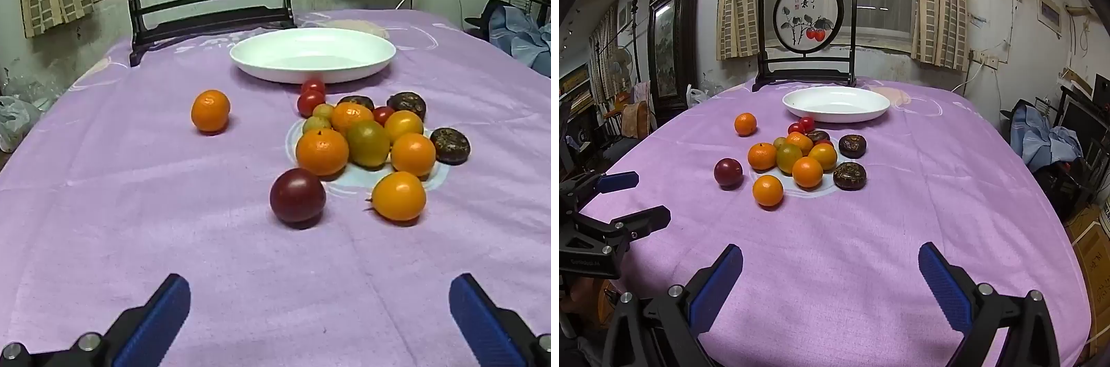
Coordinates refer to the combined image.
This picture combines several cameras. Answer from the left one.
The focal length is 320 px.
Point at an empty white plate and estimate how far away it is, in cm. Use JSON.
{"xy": [313, 54], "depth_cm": 51.0}
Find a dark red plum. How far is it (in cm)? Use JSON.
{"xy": [298, 197], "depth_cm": 21.0}
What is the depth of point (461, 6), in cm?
127.5
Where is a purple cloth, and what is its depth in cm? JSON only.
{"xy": [318, 322], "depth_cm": 16.5}
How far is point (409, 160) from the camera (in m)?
0.25
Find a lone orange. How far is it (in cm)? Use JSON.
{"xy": [210, 111], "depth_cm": 30.5}
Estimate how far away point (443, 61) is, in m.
0.49
